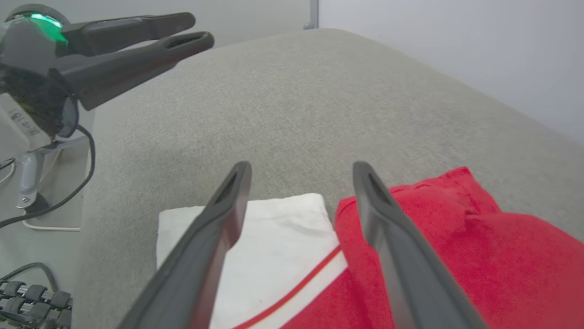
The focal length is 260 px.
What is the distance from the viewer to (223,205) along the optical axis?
84mm

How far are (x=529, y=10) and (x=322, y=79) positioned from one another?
35.3 cm

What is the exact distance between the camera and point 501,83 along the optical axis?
44.7cm

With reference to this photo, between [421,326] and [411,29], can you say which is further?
[411,29]

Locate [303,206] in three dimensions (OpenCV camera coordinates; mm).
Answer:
(9, 34, 214)

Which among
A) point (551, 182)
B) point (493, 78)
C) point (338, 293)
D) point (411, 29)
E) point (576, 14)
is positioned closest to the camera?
point (338, 293)

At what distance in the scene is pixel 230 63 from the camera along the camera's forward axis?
1.425 ft

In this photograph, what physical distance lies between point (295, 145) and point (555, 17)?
442mm

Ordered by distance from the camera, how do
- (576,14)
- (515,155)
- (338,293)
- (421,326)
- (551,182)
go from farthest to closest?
1. (576,14)
2. (515,155)
3. (551,182)
4. (338,293)
5. (421,326)

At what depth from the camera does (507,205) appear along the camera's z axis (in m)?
0.200

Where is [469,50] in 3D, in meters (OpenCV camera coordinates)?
(0.345, -0.221, 0.479)

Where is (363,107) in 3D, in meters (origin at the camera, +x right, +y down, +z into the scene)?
(0.085, -0.069, 0.308)

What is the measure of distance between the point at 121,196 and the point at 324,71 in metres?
0.302

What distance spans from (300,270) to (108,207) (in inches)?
7.93

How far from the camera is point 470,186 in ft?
0.674

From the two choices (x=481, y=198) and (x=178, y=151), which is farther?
(x=178, y=151)

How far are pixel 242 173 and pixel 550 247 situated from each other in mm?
197

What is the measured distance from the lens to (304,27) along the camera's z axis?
0.934 meters

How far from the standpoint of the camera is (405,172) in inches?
9.08

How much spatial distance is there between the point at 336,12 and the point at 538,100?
2.060 ft

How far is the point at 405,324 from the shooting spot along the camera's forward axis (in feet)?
0.206

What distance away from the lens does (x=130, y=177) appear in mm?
276

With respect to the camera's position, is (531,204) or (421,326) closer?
(421,326)
